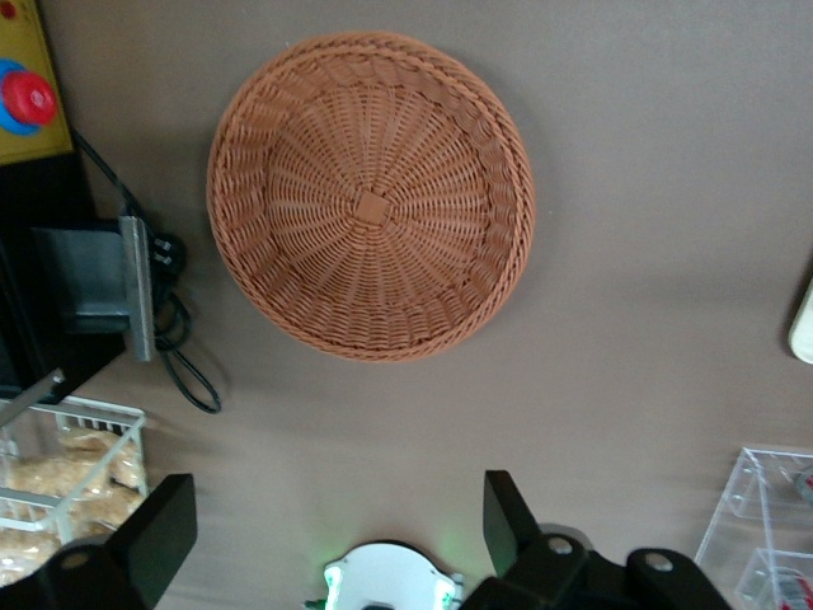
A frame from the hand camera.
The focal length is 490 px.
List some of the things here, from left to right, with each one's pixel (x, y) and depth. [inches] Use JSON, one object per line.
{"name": "white plastic object", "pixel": [24, 511], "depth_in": 21.1}
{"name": "red emergency stop button", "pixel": [27, 97], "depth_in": 16.2}
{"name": "bread in plastic bag", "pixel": [53, 475], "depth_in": 23.5}
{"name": "bread in plastic bag", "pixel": [112, 510], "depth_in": 24.8}
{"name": "bread in plastic bag", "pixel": [126, 468], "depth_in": 25.2}
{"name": "round wicker basket", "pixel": [370, 195], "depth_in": 18.6}
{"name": "clear acrylic box", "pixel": [756, 547], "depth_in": 24.5}

